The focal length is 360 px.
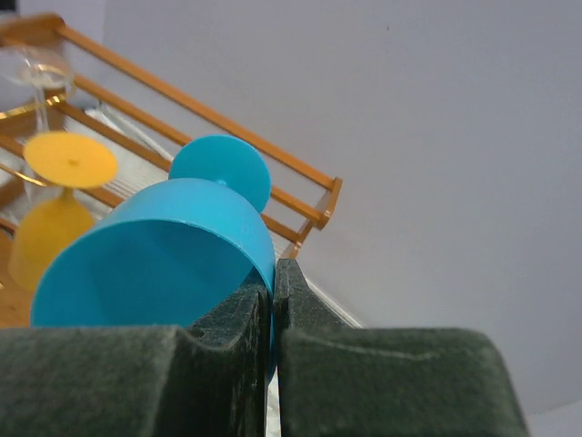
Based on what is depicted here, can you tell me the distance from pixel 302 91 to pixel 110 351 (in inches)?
25.16

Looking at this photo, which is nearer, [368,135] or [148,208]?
[148,208]

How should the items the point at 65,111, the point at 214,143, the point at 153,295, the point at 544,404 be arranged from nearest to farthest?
the point at 153,295 < the point at 214,143 < the point at 65,111 < the point at 544,404

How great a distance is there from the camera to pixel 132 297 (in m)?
0.16

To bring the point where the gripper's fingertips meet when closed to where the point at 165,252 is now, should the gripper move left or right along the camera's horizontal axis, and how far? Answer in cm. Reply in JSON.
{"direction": "left", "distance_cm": 5.3}

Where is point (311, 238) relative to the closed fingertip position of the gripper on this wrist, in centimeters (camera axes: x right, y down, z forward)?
(4.6, 1.9, 60.8)

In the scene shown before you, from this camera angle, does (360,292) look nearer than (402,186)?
No

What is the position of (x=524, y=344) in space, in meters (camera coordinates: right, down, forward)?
(0.402, 0.216, 0.615)

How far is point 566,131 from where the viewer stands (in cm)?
46.1

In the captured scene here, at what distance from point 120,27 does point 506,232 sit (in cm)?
86.4

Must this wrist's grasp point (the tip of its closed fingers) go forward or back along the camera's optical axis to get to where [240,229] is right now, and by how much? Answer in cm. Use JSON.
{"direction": "back", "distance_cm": 2.2}

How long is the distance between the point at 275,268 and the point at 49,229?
330 millimetres

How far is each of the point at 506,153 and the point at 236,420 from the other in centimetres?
56.1

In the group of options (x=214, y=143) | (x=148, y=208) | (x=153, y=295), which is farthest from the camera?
(x=214, y=143)

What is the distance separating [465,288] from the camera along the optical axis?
0.63 meters

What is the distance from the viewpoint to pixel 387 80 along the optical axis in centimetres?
54.6

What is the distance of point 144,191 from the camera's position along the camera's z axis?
0.466 feet

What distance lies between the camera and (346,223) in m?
0.70

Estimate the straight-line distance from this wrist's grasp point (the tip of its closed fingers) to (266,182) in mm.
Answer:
126

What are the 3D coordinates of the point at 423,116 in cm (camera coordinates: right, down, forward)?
(19.9, -15.8, 54.2)

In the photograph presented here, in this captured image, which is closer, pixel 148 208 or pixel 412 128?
pixel 148 208

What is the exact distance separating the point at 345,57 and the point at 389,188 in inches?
8.87

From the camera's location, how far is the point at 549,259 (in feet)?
1.76

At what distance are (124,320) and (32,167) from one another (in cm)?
22.9

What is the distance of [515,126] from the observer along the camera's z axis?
48.7 cm

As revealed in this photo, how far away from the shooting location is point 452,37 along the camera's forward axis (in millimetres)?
480

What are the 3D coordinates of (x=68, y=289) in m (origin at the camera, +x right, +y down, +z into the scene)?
(-0.081, 0.025, 0.128)
